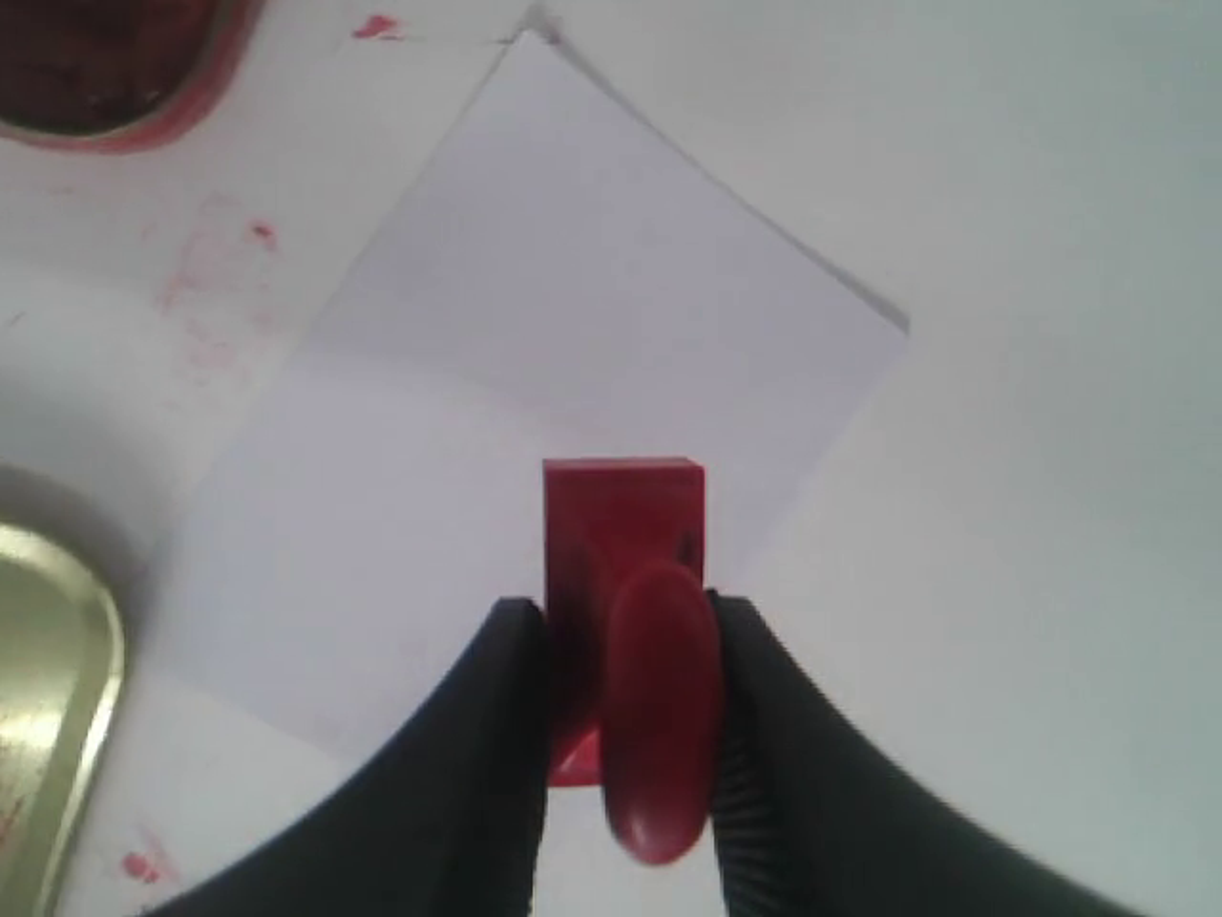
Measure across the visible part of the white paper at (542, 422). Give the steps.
Physical size ≈ 14.2 cm
Edge pixels: (310, 742), (715, 186)
Apparent size = √((715 − 310)² + (742 − 186)²) = 688 px
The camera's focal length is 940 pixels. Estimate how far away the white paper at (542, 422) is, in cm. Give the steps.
Depth = focal length × physical size / apparent size = 940 × 14.2 / 688 = 19.4 cm
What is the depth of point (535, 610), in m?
0.112
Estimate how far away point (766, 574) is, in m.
0.207
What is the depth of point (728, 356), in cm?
20.1
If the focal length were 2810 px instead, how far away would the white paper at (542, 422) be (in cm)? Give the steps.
Depth = focal length × physical size / apparent size = 2810 × 14.2 / 688 = 58.0 cm
